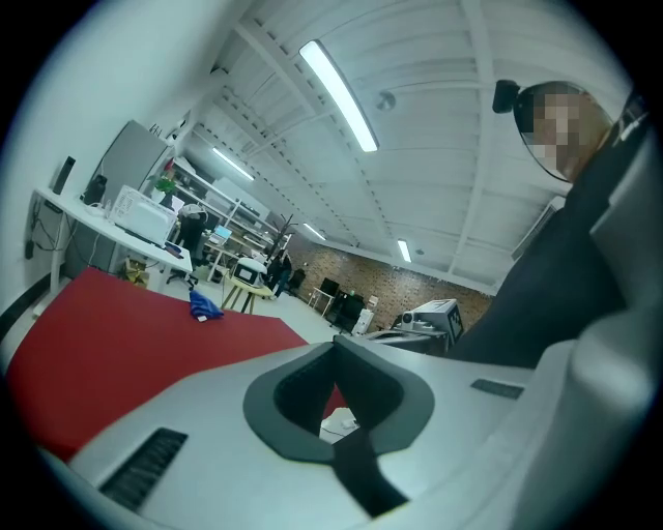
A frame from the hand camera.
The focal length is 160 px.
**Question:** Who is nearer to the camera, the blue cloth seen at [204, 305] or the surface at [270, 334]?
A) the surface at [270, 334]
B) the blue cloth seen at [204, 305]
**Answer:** B

